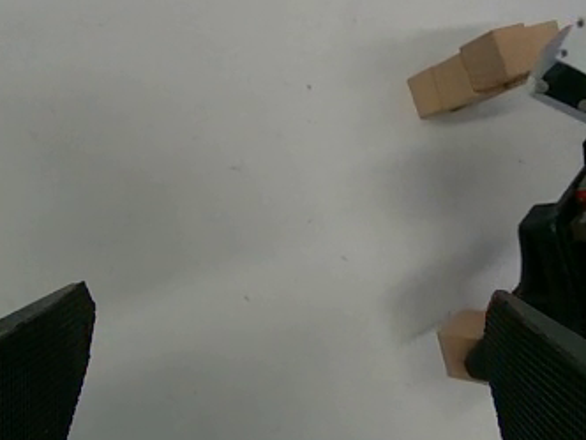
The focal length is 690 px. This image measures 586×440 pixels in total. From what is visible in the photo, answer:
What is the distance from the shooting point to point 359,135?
460 mm

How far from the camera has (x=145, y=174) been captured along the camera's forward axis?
0.390 m

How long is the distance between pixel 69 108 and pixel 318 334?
0.195 meters

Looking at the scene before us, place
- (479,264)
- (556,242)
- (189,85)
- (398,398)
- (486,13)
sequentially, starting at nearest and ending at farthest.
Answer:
1. (556,242)
2. (189,85)
3. (398,398)
4. (479,264)
5. (486,13)

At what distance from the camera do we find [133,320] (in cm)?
37.5

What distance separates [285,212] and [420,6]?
0.195 m

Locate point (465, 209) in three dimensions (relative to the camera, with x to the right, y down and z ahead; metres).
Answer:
(0.123, -0.008, 0.491)

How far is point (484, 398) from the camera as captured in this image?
0.475m

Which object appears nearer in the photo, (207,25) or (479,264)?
(207,25)

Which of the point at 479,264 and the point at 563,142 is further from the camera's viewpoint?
the point at 563,142

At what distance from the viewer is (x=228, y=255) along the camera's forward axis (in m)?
0.405

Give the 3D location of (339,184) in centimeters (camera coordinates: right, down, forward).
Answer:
(3.1, -2.3, 44.7)

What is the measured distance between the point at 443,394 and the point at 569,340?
36.9 centimetres

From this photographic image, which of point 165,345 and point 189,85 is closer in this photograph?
point 165,345

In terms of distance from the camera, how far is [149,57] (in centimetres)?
40.1

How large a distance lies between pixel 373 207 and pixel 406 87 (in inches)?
3.67

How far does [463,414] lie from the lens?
1.526 feet

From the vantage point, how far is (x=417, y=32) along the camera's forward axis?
0.495 metres

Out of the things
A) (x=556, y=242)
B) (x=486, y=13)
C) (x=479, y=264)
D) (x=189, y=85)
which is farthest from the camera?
(x=486, y=13)

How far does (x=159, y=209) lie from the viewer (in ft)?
1.282

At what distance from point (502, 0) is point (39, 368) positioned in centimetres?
50.8

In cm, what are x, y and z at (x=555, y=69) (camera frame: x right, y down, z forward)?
(10.9, -6.2, 28.3)

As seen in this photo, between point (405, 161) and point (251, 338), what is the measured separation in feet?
0.538
